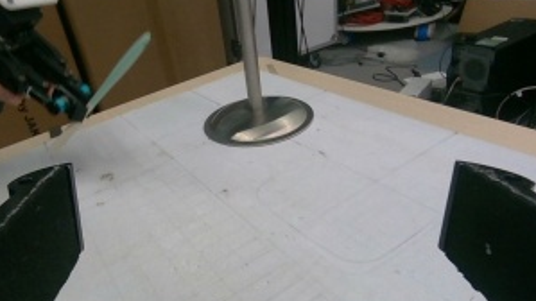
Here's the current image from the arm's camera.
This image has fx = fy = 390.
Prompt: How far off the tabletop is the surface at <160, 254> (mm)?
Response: 0

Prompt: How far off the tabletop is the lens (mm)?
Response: 226

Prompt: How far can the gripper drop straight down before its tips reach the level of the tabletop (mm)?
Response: 163

